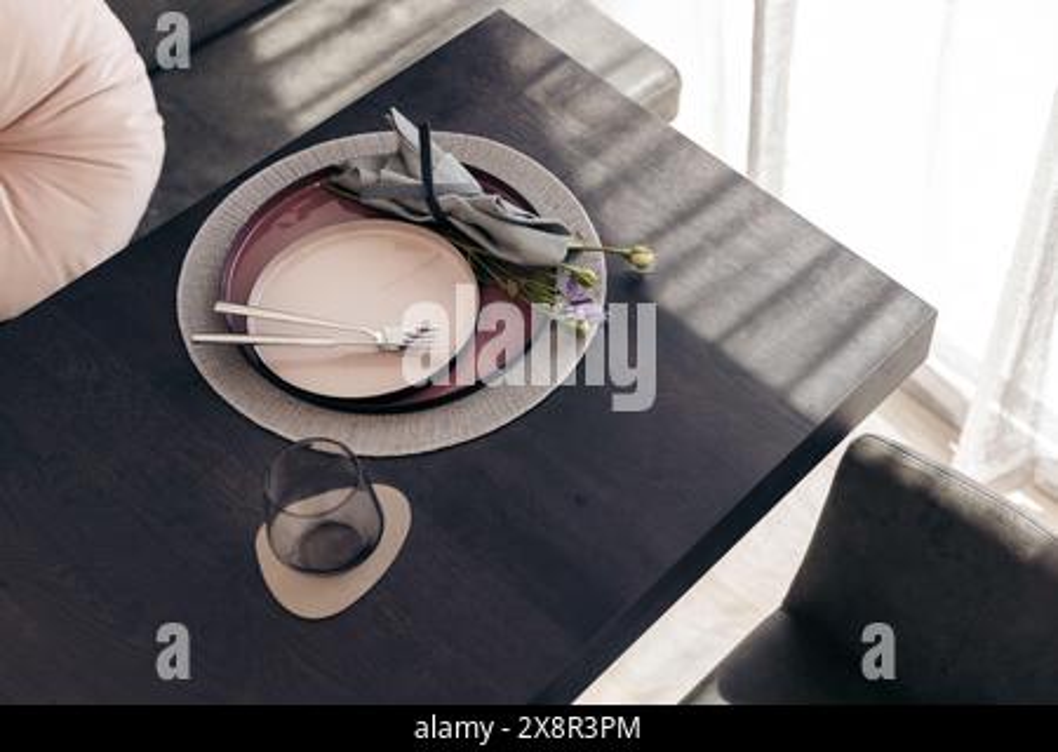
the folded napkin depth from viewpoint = 2.0 m
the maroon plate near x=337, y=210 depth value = 2.0 m
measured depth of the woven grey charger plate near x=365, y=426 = 1.9 m
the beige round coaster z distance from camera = 1.8 m
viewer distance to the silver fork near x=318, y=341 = 1.9 m
